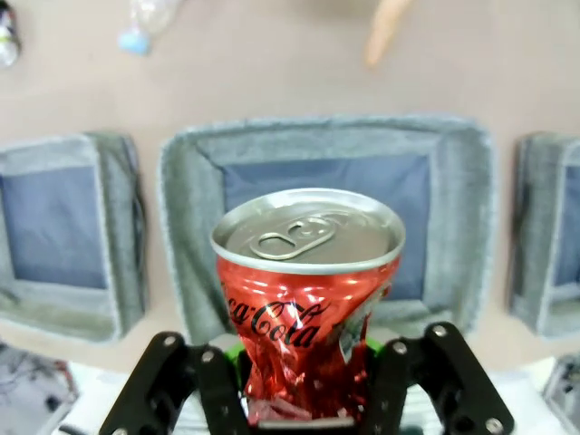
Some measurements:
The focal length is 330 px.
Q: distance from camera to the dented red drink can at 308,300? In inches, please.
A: approx. 4.0 inches
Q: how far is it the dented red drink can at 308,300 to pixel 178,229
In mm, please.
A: approx. 219 millimetres
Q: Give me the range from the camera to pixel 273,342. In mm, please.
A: approx. 105 millimetres
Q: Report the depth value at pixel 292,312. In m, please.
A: approx. 0.102 metres
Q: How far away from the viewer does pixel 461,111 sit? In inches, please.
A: approx. 12.2 inches
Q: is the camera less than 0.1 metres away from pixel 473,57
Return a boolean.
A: false
